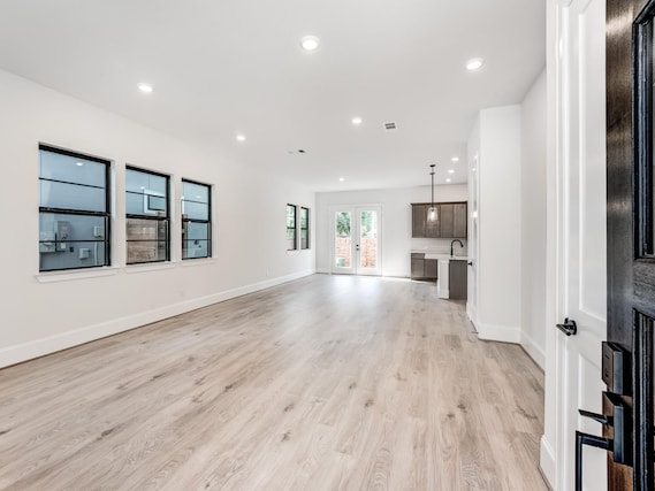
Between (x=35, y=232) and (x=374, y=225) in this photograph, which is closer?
(x=35, y=232)

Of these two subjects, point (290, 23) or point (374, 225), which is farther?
point (374, 225)

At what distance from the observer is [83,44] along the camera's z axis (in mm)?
2541

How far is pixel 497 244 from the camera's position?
4002 millimetres

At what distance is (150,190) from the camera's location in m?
4.72

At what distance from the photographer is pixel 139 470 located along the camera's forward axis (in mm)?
1699

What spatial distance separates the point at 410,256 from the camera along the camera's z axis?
9969 mm

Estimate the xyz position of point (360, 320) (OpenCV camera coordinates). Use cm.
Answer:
(49, 112, 495)

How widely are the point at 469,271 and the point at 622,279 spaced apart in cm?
457

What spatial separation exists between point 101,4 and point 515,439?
3832 mm

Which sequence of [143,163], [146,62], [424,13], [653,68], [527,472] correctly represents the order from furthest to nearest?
[143,163] → [146,62] → [424,13] → [527,472] → [653,68]

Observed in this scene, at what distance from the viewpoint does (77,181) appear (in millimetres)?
3738

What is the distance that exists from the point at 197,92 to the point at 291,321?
3.19 m

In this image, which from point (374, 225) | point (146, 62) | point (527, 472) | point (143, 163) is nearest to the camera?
point (527, 472)

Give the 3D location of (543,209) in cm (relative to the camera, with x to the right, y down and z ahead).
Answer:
(196, -32, 310)

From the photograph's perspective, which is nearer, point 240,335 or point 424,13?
point 424,13

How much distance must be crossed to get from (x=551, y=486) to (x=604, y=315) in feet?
3.50

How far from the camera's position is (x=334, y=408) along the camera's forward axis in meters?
2.39

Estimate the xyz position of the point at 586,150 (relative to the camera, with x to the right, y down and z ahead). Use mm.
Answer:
(957, -354, 1270)

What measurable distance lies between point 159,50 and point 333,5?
1.48 meters

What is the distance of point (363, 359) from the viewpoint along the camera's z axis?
3.38 metres

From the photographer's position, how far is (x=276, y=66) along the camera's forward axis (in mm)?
2905

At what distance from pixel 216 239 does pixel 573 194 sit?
553 centimetres
